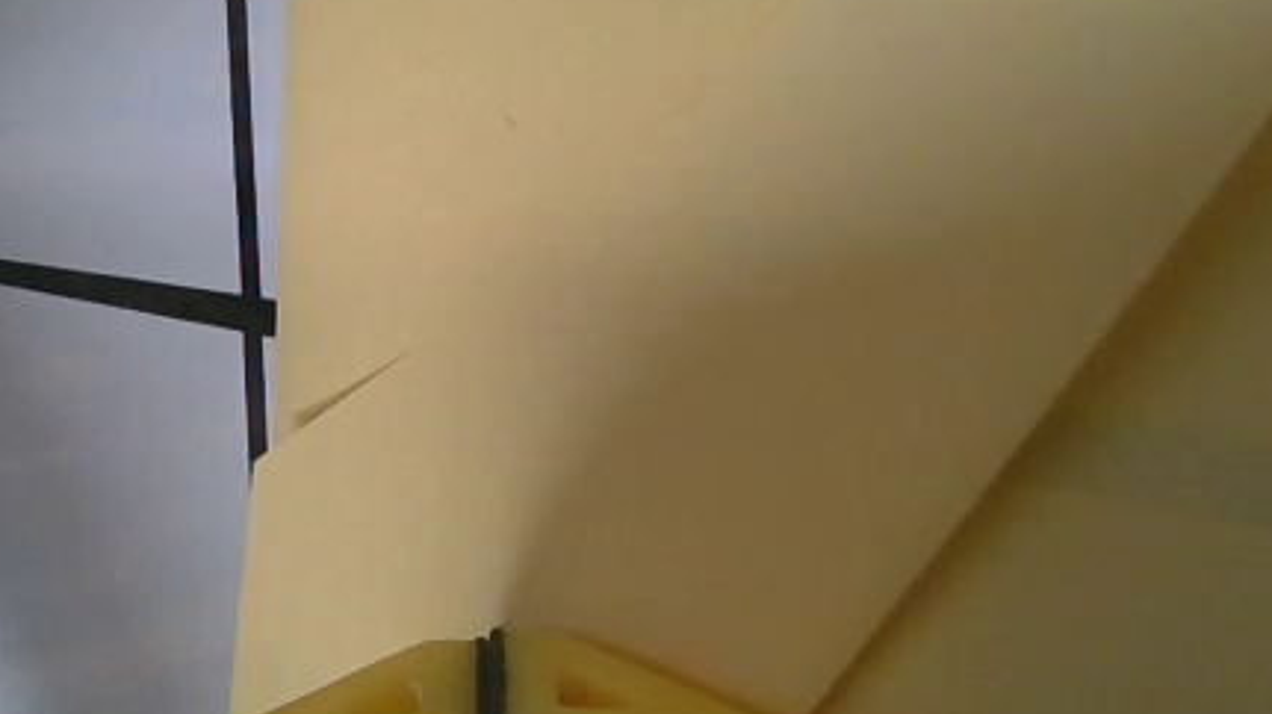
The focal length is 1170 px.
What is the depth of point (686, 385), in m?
0.080
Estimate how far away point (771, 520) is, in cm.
7.6
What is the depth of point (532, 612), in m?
0.094
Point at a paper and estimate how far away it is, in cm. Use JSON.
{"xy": [700, 438], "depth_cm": 7.9}
